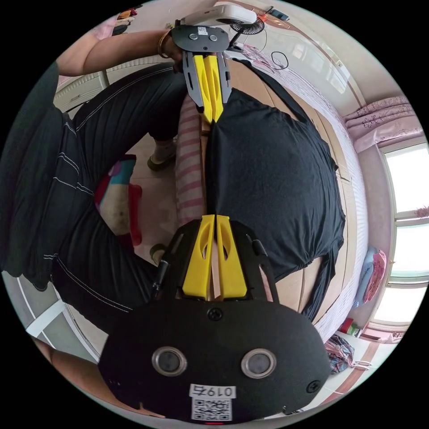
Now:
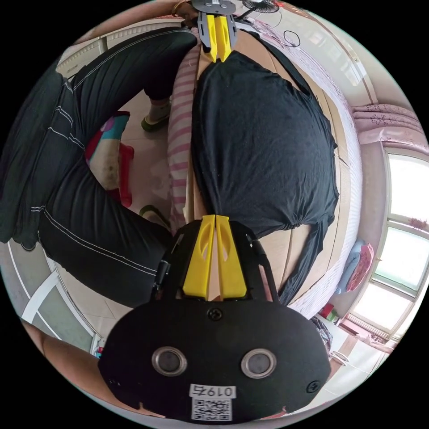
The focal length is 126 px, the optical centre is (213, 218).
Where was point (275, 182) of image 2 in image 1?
[286, 227]
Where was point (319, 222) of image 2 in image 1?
[329, 251]
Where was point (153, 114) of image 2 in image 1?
[158, 153]
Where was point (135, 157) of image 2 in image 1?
[143, 196]
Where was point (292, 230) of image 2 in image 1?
[304, 268]
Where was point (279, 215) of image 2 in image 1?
[293, 257]
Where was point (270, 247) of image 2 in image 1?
[285, 288]
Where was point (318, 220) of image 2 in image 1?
[329, 249]
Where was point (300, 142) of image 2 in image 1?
[305, 178]
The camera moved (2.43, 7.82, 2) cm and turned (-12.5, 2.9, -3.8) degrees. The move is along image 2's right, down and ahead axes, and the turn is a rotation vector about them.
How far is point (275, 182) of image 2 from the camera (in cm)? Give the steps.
In image 1: (286, 227)
Lens distortion: too large to triangulate
Depth ≈ 38.0 cm
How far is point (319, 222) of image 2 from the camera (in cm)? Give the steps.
In image 1: (329, 251)
Lens distortion: too large to triangulate
Depth ≈ 52.7 cm
